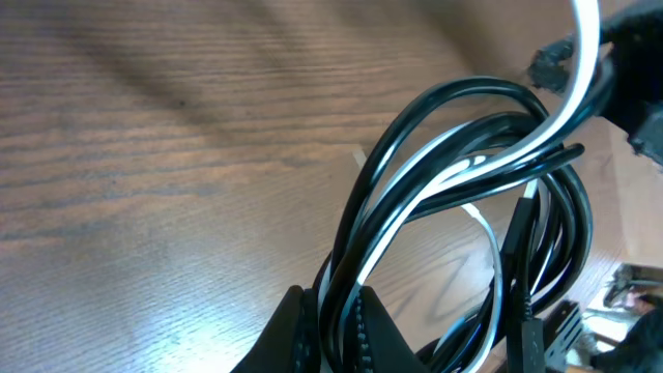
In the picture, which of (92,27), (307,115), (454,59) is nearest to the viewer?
(92,27)

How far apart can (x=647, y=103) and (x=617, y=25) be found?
52 mm

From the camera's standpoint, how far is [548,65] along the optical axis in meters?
0.182

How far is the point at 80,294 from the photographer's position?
0.220 meters

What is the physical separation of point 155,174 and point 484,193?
0.229 meters

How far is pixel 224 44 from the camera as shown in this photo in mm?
279

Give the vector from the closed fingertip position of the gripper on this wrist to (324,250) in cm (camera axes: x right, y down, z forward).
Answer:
(-0.8, 2.8, 23.4)

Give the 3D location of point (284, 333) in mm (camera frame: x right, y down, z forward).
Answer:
(-10, 28, 64)

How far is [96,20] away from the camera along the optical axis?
229mm

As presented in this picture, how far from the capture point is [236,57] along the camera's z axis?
0.284 m

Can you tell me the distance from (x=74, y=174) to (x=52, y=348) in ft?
0.365

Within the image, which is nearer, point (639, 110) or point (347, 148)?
point (639, 110)

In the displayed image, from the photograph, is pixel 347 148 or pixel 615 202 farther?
pixel 615 202

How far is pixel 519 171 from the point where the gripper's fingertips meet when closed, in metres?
0.071

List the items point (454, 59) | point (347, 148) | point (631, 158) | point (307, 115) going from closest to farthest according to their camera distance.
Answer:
point (307, 115), point (347, 148), point (454, 59), point (631, 158)

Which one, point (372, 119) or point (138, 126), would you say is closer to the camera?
point (138, 126)

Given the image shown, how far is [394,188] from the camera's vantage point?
0.088 meters

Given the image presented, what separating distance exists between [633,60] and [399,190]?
7.79 inches

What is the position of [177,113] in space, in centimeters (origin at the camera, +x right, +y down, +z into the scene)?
(-12.0, -5.6, 25.7)

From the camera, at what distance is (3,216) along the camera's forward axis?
0.657 ft

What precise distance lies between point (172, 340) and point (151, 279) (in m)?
0.050

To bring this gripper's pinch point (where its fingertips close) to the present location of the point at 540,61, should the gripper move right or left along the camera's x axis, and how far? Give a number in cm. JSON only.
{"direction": "right", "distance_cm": 11.3}

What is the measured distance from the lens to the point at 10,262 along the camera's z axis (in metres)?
0.201

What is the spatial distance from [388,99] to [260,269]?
232 millimetres

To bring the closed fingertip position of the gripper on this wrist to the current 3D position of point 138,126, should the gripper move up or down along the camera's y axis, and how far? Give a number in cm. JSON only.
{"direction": "up", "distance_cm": 7.7}

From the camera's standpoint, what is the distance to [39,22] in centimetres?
21.2

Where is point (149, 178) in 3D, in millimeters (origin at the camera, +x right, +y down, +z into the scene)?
(-135, -6, 245)
